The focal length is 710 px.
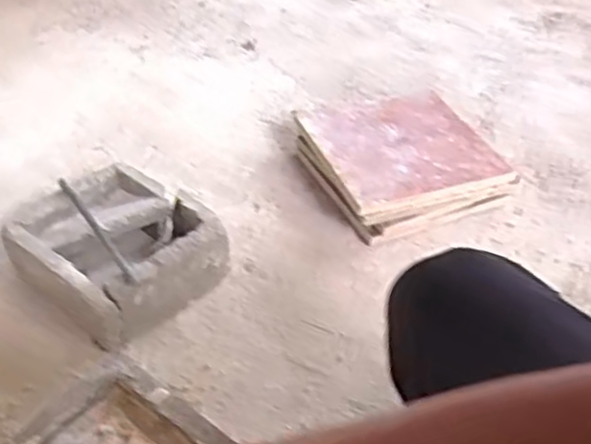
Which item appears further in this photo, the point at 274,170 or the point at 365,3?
the point at 365,3

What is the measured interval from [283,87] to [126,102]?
0.277 m

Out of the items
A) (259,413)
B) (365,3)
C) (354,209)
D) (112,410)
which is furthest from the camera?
(365,3)

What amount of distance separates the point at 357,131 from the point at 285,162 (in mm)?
125

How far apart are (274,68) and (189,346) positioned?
62.2 centimetres

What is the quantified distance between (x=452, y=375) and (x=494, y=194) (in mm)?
575

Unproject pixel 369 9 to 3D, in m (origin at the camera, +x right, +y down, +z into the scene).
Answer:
(0.153, -0.439, 1.453)

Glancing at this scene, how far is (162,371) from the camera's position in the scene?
837 mm

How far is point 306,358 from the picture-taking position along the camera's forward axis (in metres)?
0.859

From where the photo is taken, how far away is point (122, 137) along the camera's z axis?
1.117 m

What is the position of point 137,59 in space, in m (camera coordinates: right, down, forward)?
(-0.288, -0.298, 1.284)

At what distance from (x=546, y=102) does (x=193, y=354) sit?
765mm

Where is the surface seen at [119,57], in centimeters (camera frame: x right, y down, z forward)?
(-32.1, -30.0, 128.0)

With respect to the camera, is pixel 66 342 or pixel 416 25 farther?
pixel 416 25

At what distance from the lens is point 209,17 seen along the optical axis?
4.575 feet

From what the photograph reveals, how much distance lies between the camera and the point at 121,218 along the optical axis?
2.909 feet

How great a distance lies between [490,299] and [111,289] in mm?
445

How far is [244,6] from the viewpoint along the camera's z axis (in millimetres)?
1412

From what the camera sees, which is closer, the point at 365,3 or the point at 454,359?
the point at 454,359

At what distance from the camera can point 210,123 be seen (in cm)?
117.1

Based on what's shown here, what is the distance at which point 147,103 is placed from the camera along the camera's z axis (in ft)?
3.862

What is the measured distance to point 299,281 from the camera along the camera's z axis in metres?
0.939

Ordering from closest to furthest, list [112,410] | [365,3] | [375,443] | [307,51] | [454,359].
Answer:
[375,443]
[454,359]
[112,410]
[307,51]
[365,3]
